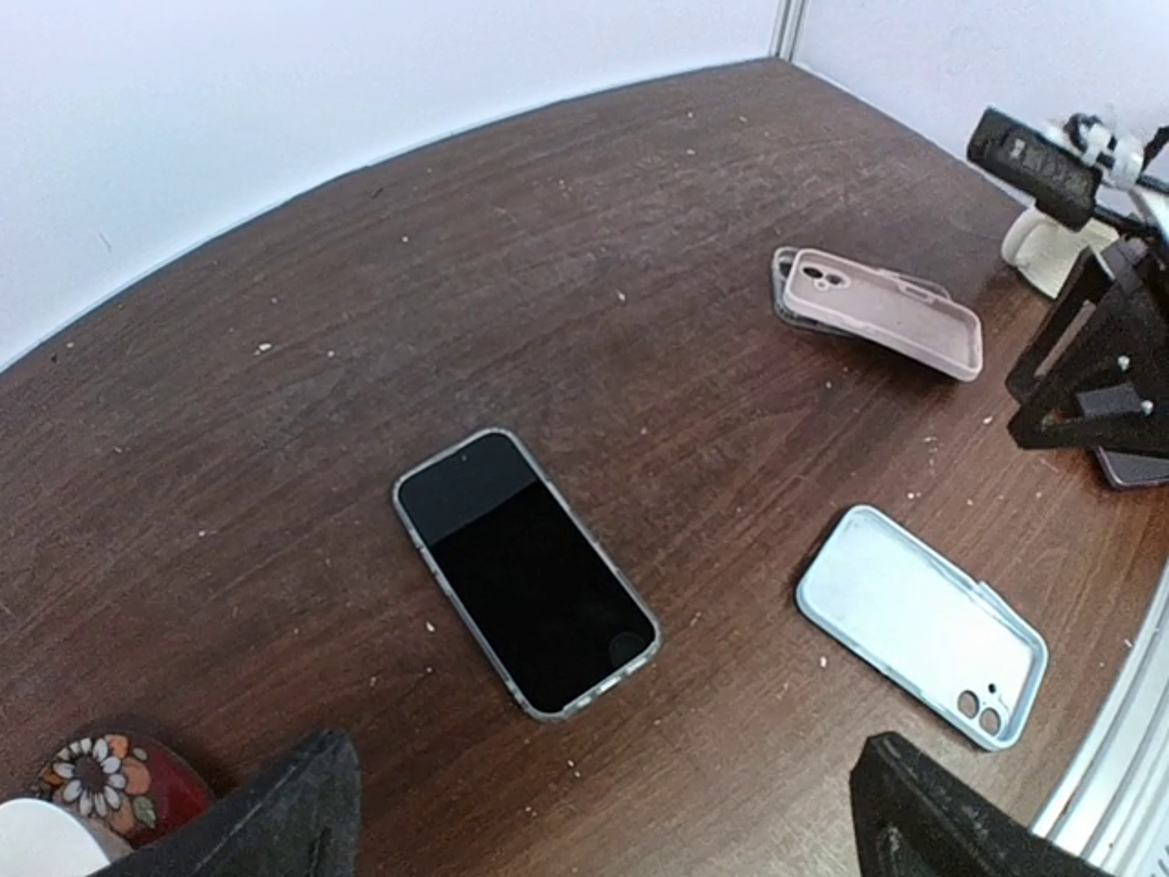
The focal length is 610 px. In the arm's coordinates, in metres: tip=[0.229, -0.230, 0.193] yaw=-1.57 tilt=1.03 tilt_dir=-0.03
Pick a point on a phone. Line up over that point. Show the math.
Phone: at (550, 607)
Spot straight below the gripper: (589, 809)
Error right in the image: about -0.019 m
Error up in the image: about 0.094 m
Image right, in the arm's axes = (cos(yaw), sin(yaw)) = (cos(-1.57), sin(-1.57)) = (0.001, -1.000)
Image up, in the arm's axes = (-sin(yaw), cos(yaw)) = (1.000, 0.001)
Move = error right * image right + error up * image up = -0.019 * (0.001, -1.000) + 0.094 * (1.000, 0.001) = (0.094, 0.019) m
Goal = tip + move = (0.229, -0.230) + (0.094, 0.019) = (0.323, -0.211) m
Distance to move = sqrt(0.094^2 + 0.019^2) = 0.096 m
Lined up before moving (within 0.02 m)? 0.096 >= 0.02, so no
